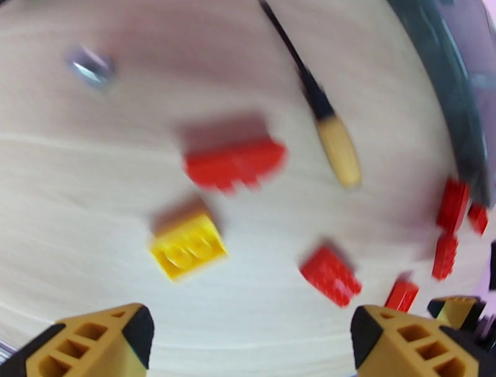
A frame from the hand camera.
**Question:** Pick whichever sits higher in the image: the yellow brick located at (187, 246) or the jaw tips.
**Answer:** the yellow brick located at (187, 246)

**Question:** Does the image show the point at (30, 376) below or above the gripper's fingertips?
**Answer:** below

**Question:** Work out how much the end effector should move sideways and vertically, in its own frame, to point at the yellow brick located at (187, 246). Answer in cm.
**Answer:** 4.4 centimeters to the left and 2.5 centimeters down

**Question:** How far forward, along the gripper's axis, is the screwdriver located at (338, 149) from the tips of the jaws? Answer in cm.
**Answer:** 11.7 centimeters

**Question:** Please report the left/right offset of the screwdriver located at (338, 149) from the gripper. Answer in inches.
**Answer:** 2.5 inches to the right

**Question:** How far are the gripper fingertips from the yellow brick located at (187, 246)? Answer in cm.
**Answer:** 9.2 centimeters

